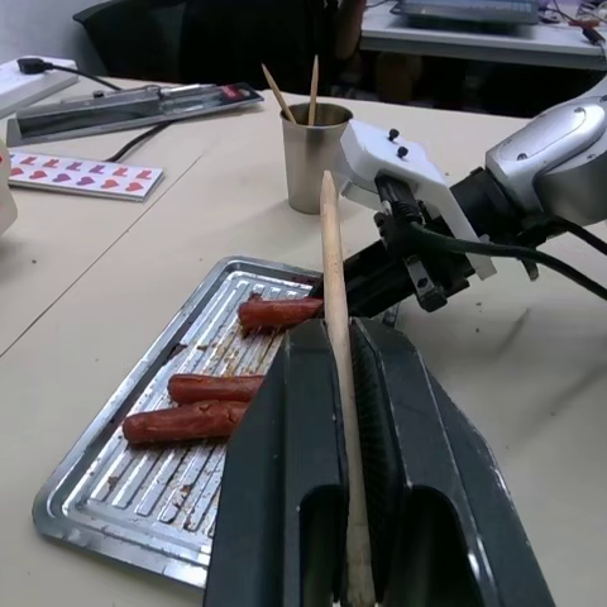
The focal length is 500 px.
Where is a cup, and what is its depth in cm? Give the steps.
Pixel: (310, 146)
Opposite edges: (288, 197), (321, 102)
Apparent size = √((321 − 288)² + (197 − 102)²) = 101 px
Actual size ≈ 9.4 cm
Depth = focal length × actual size / apparent size = 500 × 9.4 / 101 = 46.5 cm
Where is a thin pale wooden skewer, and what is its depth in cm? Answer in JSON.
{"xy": [312, 98], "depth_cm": 45.1}
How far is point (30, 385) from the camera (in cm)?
29.2
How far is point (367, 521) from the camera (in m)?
0.070
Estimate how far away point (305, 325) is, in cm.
9.0
